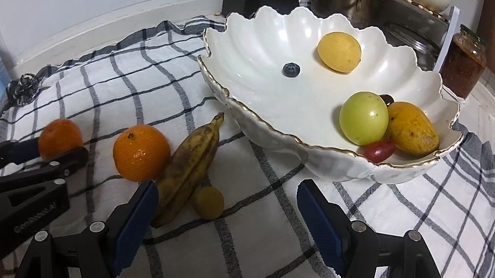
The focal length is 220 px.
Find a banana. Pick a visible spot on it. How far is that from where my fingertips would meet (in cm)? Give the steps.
Where the fingertips would meet: at (229, 183), depth: about 12.9 cm
Banana: at (189, 163), depth: about 15.0 cm
Forward = object depth - fingertip depth = 15.0 - 12.9 = 2.1 cm
Right of the fingertips: about -2.8 cm
Down from the fingertips: about -0.8 cm
Total distance = sqrt(forward^2 + right^2 + down^2) = sqrt(2.1^2 + (-2.8)^2 + (-0.8)^2) = 3.6 cm
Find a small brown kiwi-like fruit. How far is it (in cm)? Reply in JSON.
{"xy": [207, 199], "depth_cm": 13.7}
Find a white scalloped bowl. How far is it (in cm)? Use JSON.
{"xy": [283, 114], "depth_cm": 21.0}
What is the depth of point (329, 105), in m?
0.218
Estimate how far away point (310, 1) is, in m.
0.484
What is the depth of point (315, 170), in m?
0.133
